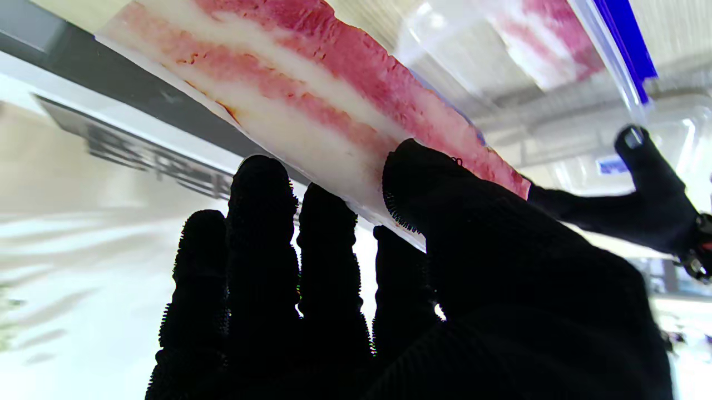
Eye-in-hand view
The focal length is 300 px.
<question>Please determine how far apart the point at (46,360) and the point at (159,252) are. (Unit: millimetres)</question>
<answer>About 133 millimetres</answer>
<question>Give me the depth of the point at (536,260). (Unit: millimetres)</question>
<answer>About 60 millimetres</answer>
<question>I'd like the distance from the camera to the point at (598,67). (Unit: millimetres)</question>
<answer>About 271 millimetres</answer>
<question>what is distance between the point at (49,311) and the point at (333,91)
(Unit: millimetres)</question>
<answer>About 354 millimetres</answer>
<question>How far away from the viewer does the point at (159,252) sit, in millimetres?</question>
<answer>About 359 millimetres</answer>
